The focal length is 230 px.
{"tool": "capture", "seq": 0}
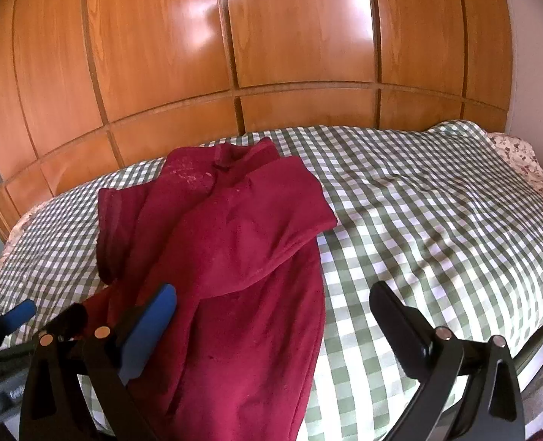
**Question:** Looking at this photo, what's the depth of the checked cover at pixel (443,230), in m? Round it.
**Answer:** around 0.25 m

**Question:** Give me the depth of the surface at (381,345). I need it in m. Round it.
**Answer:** around 0.16 m

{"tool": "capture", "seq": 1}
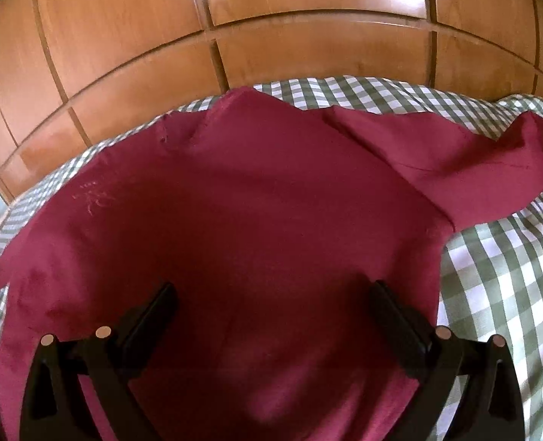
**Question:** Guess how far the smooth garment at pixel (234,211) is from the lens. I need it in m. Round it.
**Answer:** around 0.15 m

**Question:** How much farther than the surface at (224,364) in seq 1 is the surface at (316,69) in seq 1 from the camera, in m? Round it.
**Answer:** around 0.24 m

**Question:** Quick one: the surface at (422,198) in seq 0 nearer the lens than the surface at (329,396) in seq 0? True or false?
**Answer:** false

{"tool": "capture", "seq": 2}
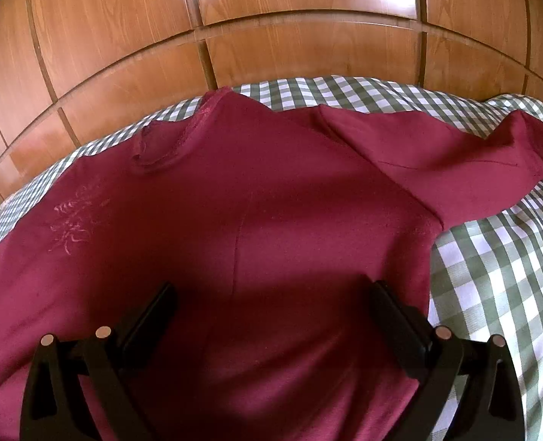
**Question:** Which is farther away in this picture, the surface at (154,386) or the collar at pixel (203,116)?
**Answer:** the collar at pixel (203,116)

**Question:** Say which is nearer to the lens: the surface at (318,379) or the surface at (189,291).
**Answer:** the surface at (318,379)

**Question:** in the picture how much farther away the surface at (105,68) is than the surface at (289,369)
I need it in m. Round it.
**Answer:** around 0.22 m

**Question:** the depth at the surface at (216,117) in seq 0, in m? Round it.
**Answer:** around 0.54 m

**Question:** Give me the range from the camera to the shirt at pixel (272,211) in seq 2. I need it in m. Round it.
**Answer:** around 0.14 m

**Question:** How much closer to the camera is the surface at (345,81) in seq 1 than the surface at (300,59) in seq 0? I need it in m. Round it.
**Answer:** 0.17 m

